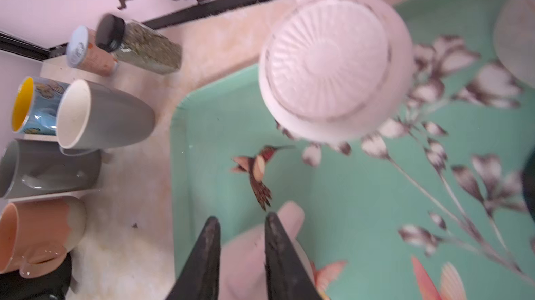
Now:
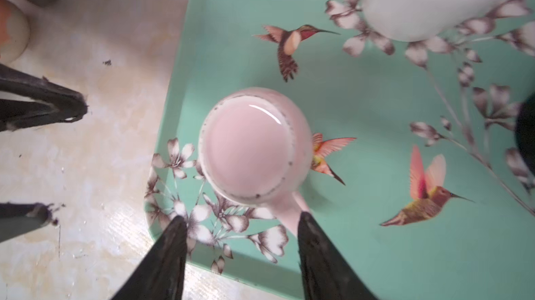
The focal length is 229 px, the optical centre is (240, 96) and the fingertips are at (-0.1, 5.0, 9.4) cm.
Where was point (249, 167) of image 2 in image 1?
out of view
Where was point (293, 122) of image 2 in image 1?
out of view
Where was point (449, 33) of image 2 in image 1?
[398, 111]
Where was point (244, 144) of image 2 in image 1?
out of view
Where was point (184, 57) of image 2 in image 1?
[180, 208]
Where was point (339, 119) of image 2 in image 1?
[324, 241]
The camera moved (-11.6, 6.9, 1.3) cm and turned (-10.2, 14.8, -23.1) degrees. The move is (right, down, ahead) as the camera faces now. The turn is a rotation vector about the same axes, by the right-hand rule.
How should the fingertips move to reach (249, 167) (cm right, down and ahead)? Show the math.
In image 1: out of view, so can't triangulate
Depth by eye ≈ 11.7 cm
Right of the camera ≈ 0.4 cm
Down from the camera ≈ 3.4 cm
From the fingertips = (right, down, depth) - fingertips = (0.4, 3.4, 11.7) - (-0.1, 5.0, 9.4) = (0.5, -1.6, 2.3) cm
Between the fingers? no
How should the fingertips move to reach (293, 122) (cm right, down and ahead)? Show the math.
In image 1: out of view, so can't triangulate
Depth by eye ≈ 11.9 cm
Right of the camera = (x - centre x) × depth / focal length = (293 - 240) × 11.9 / 229 = 2.8 cm
Down from the camera = (y - centre y) × depth / focal length = (122 - 96) × 11.9 / 229 = 1.4 cm
From the fingertips = (right, down, depth) - fingertips = (2.8, 1.4, 11.9) - (-0.1, 5.0, 9.4) = (2.9, -3.6, 2.5) cm
Between the fingers? no
